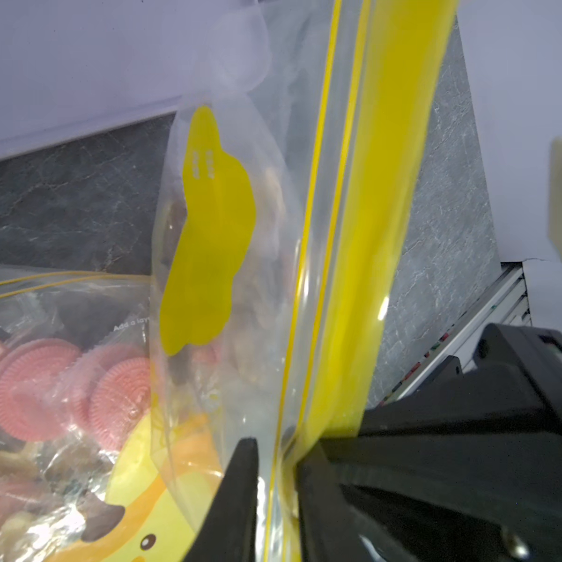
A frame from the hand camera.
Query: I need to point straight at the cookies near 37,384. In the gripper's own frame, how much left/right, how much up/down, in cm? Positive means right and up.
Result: -11.7, -2.8
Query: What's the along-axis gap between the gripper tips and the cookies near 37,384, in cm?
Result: 5.6
